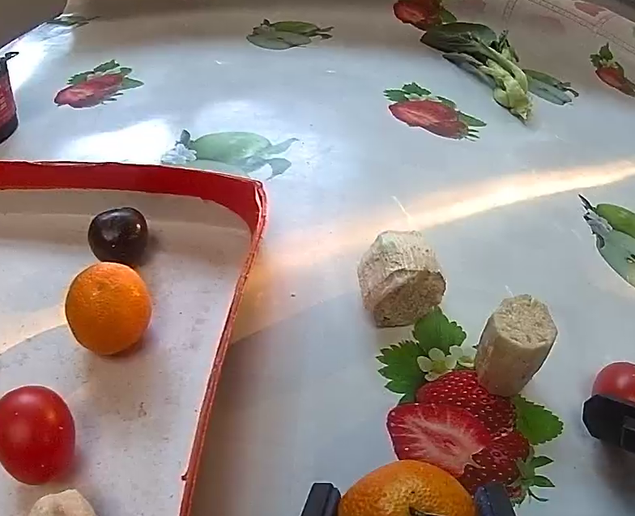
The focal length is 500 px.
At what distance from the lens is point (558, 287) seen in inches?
9.49

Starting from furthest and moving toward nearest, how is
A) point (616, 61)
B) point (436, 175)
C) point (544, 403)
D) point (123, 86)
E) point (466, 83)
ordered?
point (616, 61) → point (466, 83) → point (123, 86) → point (436, 175) → point (544, 403)

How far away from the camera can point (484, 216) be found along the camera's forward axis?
10.89 inches

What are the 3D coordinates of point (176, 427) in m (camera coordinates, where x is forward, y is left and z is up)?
(0.167, 0.052, -0.058)

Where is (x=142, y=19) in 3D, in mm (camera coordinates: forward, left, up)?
(495, 203, 275)

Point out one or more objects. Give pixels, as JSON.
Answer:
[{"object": "red tray", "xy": [214, 354]}]

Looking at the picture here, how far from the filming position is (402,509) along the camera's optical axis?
0.303 feet

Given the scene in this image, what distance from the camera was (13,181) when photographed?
0.776 ft

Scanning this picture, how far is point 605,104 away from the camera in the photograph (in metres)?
0.478

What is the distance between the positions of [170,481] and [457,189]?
22.6cm

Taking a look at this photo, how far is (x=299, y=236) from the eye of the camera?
0.810 feet

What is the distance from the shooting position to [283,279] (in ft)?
0.741

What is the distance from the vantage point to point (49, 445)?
0.137 metres

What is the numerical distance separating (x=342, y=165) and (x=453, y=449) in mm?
182

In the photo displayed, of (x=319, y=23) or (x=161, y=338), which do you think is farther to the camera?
(x=319, y=23)

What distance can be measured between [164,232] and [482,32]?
395 millimetres

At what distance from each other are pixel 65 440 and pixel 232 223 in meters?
0.128

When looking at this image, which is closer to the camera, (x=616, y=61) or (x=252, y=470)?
(x=252, y=470)
